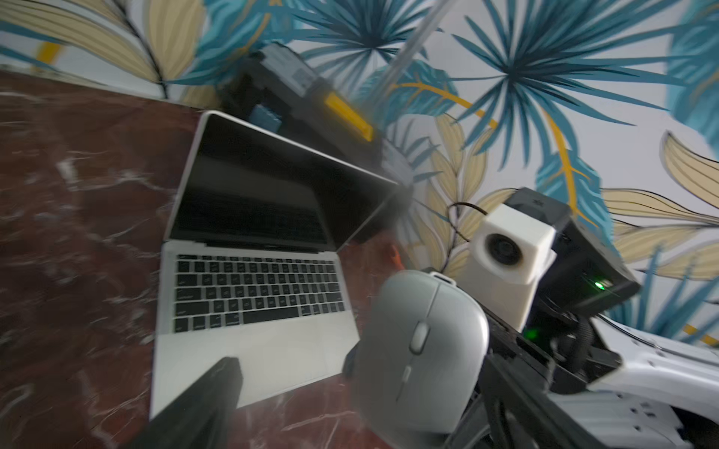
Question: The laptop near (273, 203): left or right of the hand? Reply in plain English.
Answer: From the hand's current position, the laptop is to the left.

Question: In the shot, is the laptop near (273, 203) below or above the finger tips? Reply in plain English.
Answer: The laptop near (273, 203) appears above the finger tips in the shot.

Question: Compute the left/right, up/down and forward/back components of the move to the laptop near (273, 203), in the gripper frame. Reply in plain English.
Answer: Using the gripper's own axes, the move from the fingertips to the laptop near (273, 203) is 0.126 meters left, 0.055 meters down and 0.280 meters forward.

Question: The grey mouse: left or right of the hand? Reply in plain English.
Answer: From the hand's current position, the grey mouse is to the right.

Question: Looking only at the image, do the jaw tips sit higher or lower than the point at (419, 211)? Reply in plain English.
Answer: In the image, the jaw tips appear lower than the point at (419, 211).

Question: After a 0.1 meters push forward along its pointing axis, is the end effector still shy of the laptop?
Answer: yep

